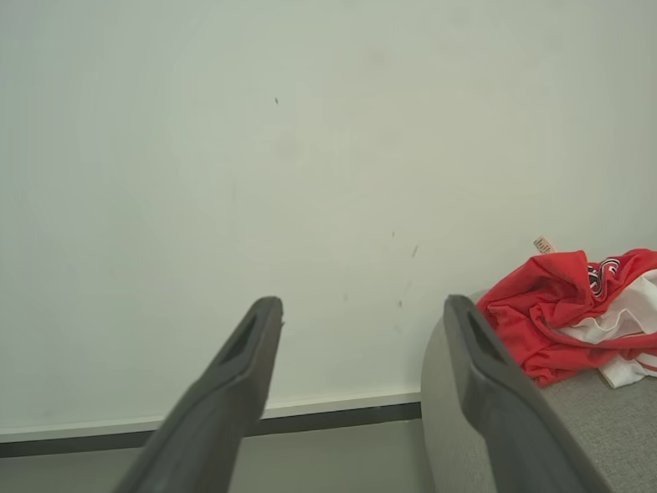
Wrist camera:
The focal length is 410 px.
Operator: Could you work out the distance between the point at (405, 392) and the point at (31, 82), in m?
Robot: 0.745
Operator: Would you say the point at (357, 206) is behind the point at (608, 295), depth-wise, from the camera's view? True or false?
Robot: True
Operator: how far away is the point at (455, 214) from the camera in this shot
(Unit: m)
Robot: 0.629
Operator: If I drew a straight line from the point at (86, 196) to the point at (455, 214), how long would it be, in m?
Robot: 0.561
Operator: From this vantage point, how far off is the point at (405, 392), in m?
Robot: 0.724
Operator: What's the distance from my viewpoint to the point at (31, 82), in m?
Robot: 0.613
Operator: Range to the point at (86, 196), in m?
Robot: 0.656
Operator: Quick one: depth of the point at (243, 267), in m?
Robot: 0.675
